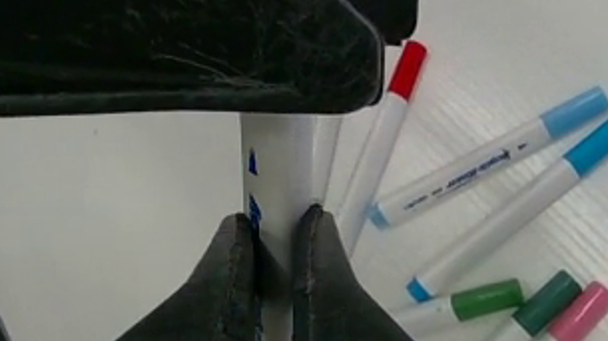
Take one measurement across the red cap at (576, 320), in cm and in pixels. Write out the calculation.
Actual span ≈ 2.9 cm
Edges: (558, 340), (606, 290)
Span in pixels = sqrt((606 - 558)^2 + (340 - 290)^2) = 69 px
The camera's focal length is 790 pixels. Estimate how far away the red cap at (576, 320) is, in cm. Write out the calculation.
Depth = focal length * actual span / span in pixels = 790 * 2.9 / 69 = 33.2 cm
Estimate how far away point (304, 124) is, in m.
0.14
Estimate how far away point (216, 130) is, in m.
0.44
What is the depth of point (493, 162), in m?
0.37
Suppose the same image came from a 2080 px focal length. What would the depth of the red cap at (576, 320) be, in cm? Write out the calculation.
Depth = focal length * actual span / span in pixels = 2080 * 2.9 / 69 = 87.4 cm
